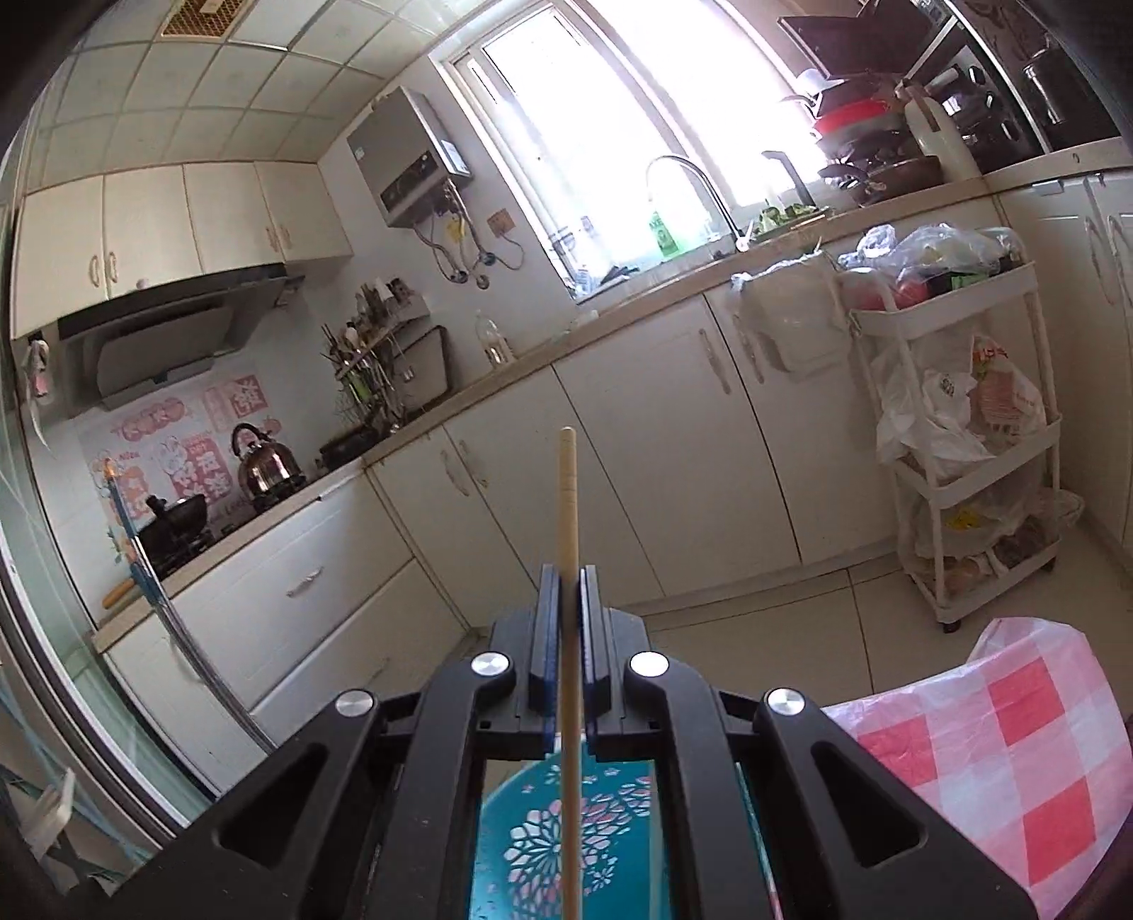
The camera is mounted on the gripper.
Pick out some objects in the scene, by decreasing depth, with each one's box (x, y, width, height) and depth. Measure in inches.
- green soap bottle: [649, 210, 31, 49], 49.2 in
- metal kettle: [231, 422, 71, 80], 48.6 in
- white plastic bag: [732, 253, 119, 123], 23.8 in

